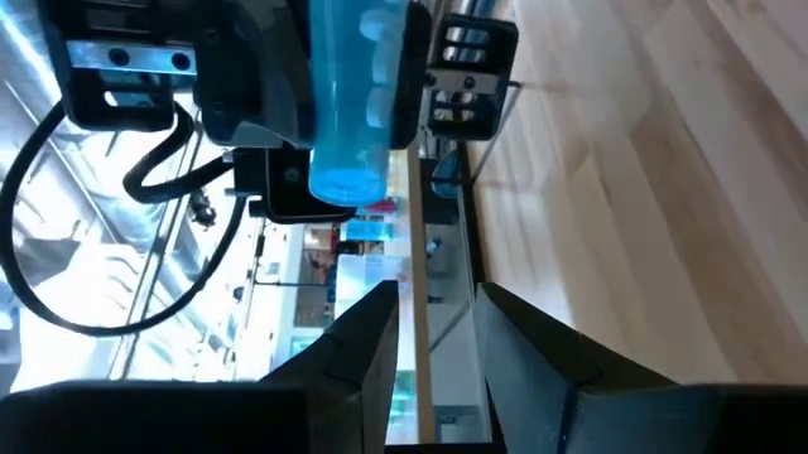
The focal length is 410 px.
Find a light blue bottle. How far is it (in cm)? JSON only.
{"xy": [357, 25], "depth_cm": 9.4}
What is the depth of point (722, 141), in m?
0.22
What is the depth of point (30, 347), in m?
3.02
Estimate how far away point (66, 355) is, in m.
3.25
